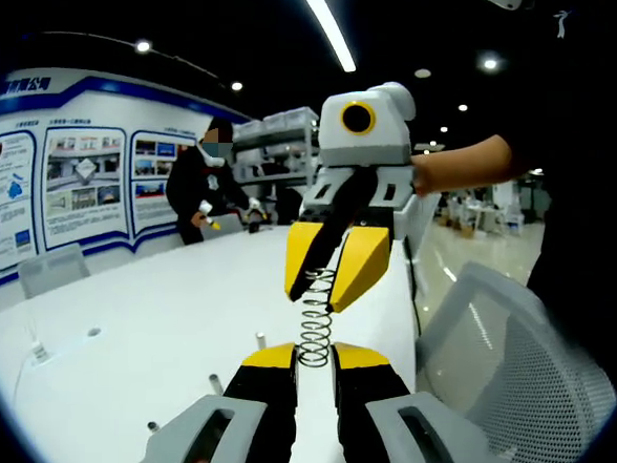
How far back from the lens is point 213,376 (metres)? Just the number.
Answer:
0.190
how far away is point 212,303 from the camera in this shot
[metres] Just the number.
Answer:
0.484
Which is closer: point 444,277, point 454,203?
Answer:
point 444,277
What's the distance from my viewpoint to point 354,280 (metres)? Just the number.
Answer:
0.100
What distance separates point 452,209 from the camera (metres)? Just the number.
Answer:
5.012
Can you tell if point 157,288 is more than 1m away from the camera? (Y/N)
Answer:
N
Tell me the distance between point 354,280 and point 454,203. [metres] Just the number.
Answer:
6.255
